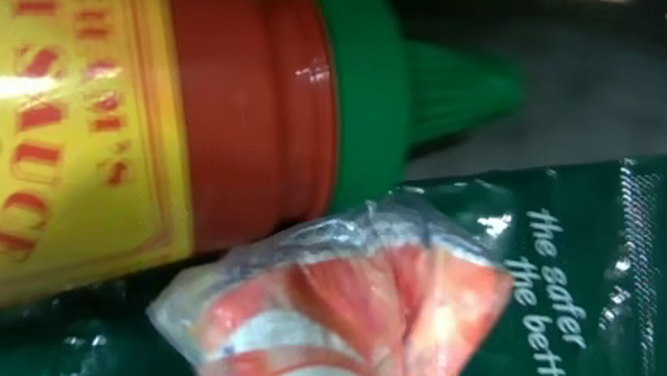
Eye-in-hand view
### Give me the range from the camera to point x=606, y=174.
approx. 118mm

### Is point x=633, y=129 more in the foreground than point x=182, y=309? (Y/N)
N

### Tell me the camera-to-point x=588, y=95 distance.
approx. 128mm

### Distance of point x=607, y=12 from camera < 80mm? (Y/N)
N

